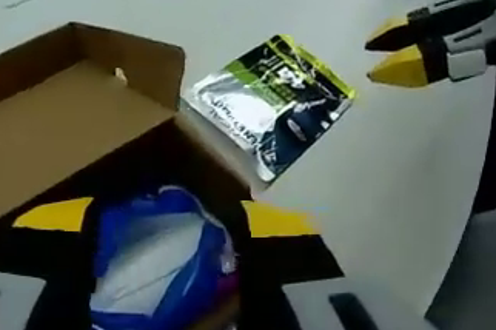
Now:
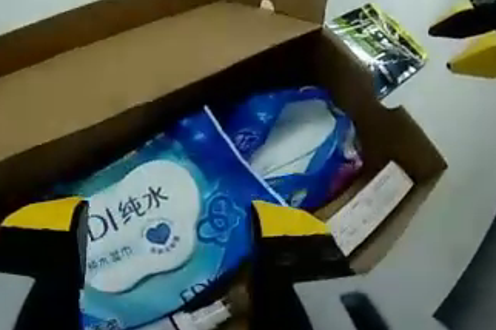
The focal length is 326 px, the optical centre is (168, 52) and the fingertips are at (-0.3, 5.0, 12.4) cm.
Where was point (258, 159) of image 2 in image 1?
[105, 284]
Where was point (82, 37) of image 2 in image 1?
out of view
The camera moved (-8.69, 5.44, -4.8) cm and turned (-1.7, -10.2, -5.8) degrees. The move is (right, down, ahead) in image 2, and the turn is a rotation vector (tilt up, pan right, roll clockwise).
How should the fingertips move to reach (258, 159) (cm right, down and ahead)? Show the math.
Same point in image 1: (105, 284)
Lens distortion: too large to triangulate
Estimated depth: about 21.1 cm
Right of the camera: about 6.2 cm
Down from the camera: about 7.4 cm
From the fingertips = (right, down, depth) - fingertips = (6.2, 7.4, 21.1) - (-0.3, 5.0, 12.4) = (6.5, 2.4, 8.7) cm
Between the fingers? no
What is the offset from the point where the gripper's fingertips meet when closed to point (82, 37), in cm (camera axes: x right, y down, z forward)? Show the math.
Same point in image 1: out of view, so can't triangulate
Estimated depth: about 31.8 cm
Right of the camera: about -8.6 cm
Down from the camera: about -1.4 cm
From the fingertips = (right, down, depth) - fingertips = (-8.6, -1.4, 31.8) - (-0.3, 5.0, 12.4) = (-8.3, -6.4, 19.4) cm
Between the fingers? no
